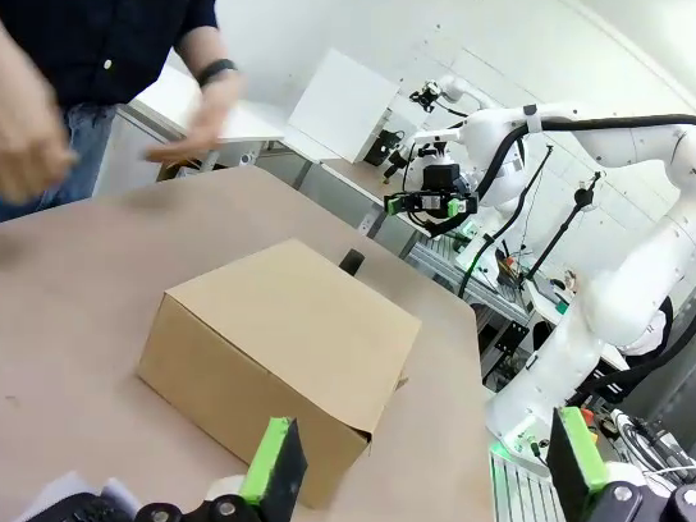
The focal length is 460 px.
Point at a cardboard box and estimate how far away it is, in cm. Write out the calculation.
Location: (276, 335)
Edges: (185, 283), (378, 421)
Apparent size = sqrt((378 - 185)**2 + (421 - 283)**2) = 237 px
Actual size ~ 17.9 cm
Distance from the camera = focal length * actual size / apparent size = 460 * 17.9 / 237 = 34.7 cm
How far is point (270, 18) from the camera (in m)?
2.35
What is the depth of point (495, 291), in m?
1.89
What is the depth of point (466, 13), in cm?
284.2
